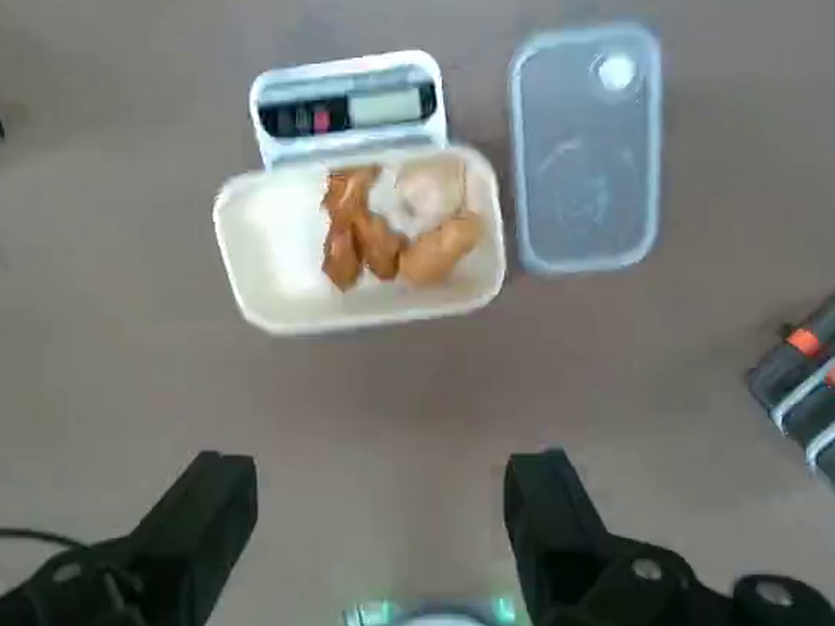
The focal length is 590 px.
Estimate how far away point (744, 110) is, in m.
0.45
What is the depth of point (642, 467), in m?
0.58
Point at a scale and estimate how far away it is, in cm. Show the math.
Location: (375, 99)
Edge pixels: (252, 121), (442, 96)
Size in pixels = √((442 − 252)² + (121 − 96)²) = 192 px
Actual size ≈ 14.9 cm
Distance = focal length × actual size / size in pixels = 590 × 14.9 / 192 = 45.8 cm
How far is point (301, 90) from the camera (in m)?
0.45
